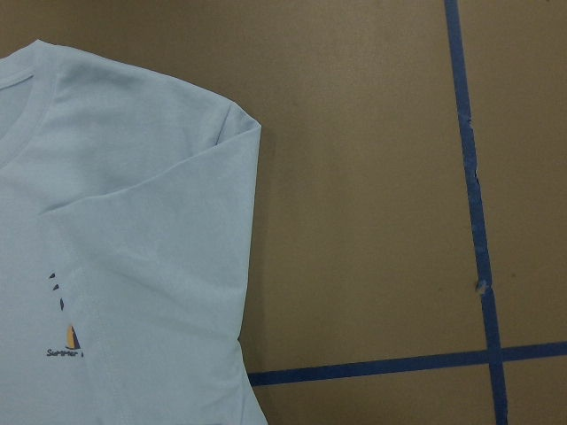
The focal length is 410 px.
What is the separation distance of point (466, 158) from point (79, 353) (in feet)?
1.06

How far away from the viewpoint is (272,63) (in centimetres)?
31.8

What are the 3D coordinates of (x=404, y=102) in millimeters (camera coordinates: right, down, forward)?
(91, -83, 313)

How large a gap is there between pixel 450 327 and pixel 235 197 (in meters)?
0.18

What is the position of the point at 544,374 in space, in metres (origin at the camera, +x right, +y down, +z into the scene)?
(0.189, 0.119, 0.296)

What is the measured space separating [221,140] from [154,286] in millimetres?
120

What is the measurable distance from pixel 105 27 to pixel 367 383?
0.34 metres

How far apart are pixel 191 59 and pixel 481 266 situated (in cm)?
27.1

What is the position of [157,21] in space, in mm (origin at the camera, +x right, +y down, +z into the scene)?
(-101, -150, 323)

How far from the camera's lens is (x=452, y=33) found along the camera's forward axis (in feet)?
1.03

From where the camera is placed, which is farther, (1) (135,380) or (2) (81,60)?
(2) (81,60)

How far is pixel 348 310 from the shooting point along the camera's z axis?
303mm

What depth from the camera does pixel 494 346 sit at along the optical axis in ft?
0.98

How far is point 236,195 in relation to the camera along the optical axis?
0.30 meters

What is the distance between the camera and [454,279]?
302 mm

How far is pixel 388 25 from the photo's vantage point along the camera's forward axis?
1.041ft

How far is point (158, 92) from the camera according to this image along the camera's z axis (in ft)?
1.04

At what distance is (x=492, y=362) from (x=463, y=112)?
186 mm

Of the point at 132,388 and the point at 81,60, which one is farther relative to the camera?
the point at 81,60

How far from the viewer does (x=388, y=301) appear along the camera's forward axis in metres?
0.30
